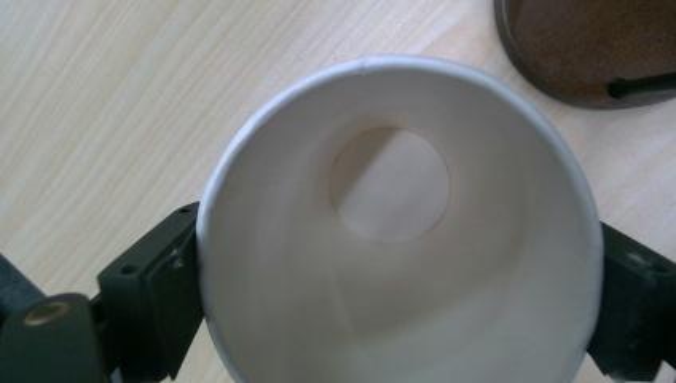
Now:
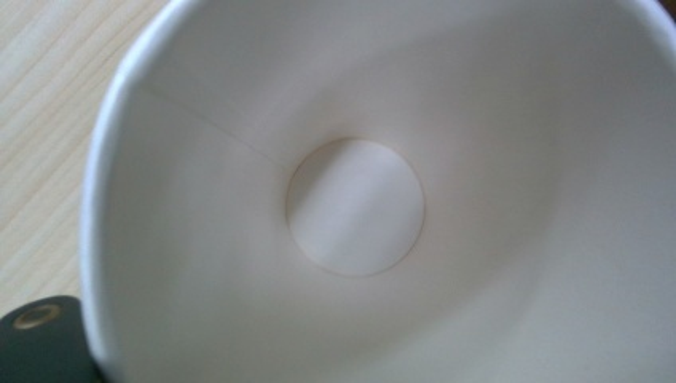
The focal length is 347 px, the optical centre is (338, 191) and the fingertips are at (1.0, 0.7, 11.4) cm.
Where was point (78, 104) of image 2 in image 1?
[170, 128]
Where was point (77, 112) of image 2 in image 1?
[169, 134]
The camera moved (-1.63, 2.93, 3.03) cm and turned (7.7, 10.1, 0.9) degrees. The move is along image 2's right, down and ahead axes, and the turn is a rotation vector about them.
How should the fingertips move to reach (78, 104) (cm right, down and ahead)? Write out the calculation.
Match in image 1: (170, 128)
Lens distortion: small
Without the rotation = (170, 128) rotated by (-7.7, -10.1, -0.9) degrees = (89, 175)
Shift in y = 175 − 104 = 71 px
Pixels from centre = 175 − 191 = -16 px
Depth = (focal length × move down − pixels from centre × move ahead) ÷ shift = (347 × 2.93 − (-16) × 3.03) ÷ 71 = (1016.71 − (-48.48)) ÷ 71 = 1065.19 ÷ 71 = 15.0 cm
Right of the camera = (x − centre x) × depth ÷ focal length = (78 − 338) × 15.0 ÷ 347 = -11.2 cm
Down from the camera = (y − centre y) × depth ÷ focal length = (104 − 191) × 15.0 ÷ 347 = -3.8 cm
From the fingertips = (right, down, depth) − fingertips = (-11.2, -3.8, 15.0) − (1.0, 0.7, 11.4) = (-12.2, -4.5, 3.6) cm
Between the fingers? no
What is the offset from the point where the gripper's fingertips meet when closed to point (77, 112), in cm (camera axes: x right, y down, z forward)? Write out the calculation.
Match in image 1: (169, 134)
Lens distortion: small
Without the rotation = (169, 134) rotated by (-7.7, -10.1, -0.9) degrees = (88, 181)
Shift in y = 181 − 112 = 69 px
Pixels from centre = 181 − 191 = -10 px
Depth = (focal length × move down − pixels from centre × move ahead) ÷ shift = (347 × 2.93 − (-10) × 3.03) ÷ 69 = (1016.71 − (-30.3)) ÷ 69 = 1047.01 ÷ 69 = 15.2 cm
Right of the camera ≈ -11.6 cm
Down from the camera ≈ -3.5 cm
From the fingertips = (right, down, depth) − fingertips = (-11.6, -3.5, 15.2) − (1.0, 0.7, 11.4) = (-12.6, -4.2, 3.8) cm
Between the fingers? no
